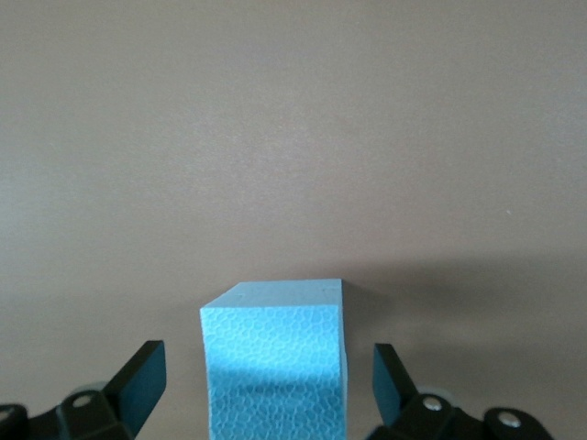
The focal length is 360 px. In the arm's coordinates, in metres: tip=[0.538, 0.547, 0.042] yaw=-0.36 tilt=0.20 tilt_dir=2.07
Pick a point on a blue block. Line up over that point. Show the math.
Blue block: at (274, 362)
Where the gripper would land: (272, 350)
Offset right in the image ≈ 0.005 m
Offset up in the image ≈ 0.003 m
Image right, in the arm's axes = (cos(yaw), sin(yaw)) = (cos(-0.36), sin(-0.36)) = (0.936, -0.352)
Image up, in the arm's axes = (-sin(yaw), cos(yaw)) = (0.352, 0.936)
Move = offset right × image right + offset up × image up = 0.005 × (0.936, -0.352) + 0.003 × (0.352, 0.936) = (0.006, 0.001) m
Target = tip + move = (0.538, 0.547) + (0.006, 0.001) = (0.544, 0.548) m
Distance to move = √(0.006² + 0.001²) = 0.006 m
Already lined up (within 0.02 m)? 0.006 < 0.02, so yes
